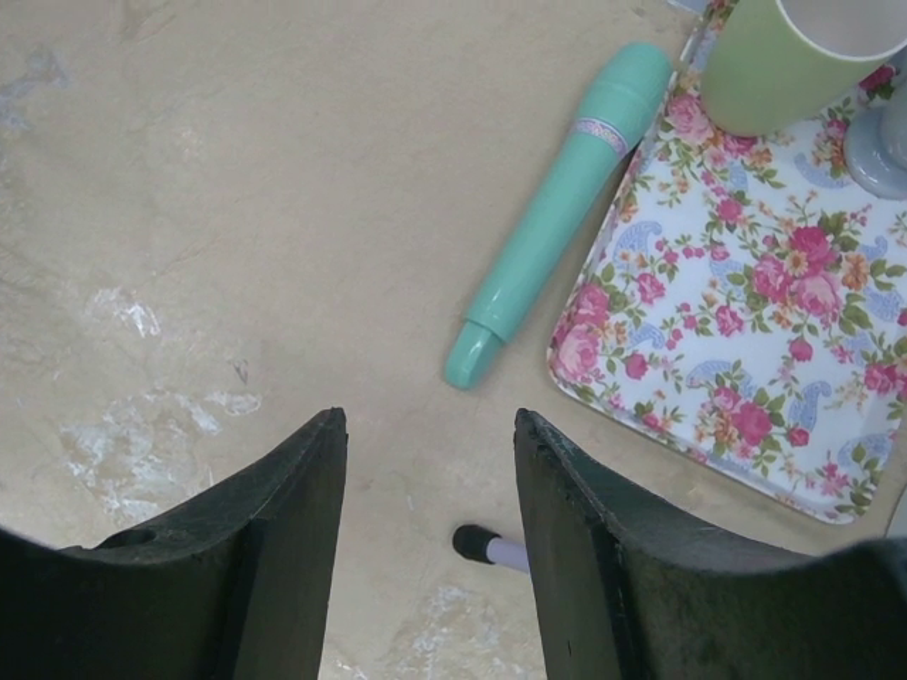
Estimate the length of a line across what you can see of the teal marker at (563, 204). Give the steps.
Actual size: about 23.3 cm
Endpoints: (462, 388), (652, 46)
Size in the image = sqrt((652 - 462)^2 + (388 - 46)^2) = 391 px
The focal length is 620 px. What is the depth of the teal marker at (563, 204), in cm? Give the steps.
Distance from the camera = focal length * actual size / size in the image = 620 * 23.3 / 391 = 36.9 cm
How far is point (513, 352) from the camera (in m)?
0.375
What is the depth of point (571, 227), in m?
0.359
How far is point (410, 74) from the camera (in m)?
0.397
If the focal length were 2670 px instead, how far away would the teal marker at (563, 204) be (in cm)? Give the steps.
Distance from the camera = focal length * actual size / size in the image = 2670 * 23.3 / 391 = 159.1 cm
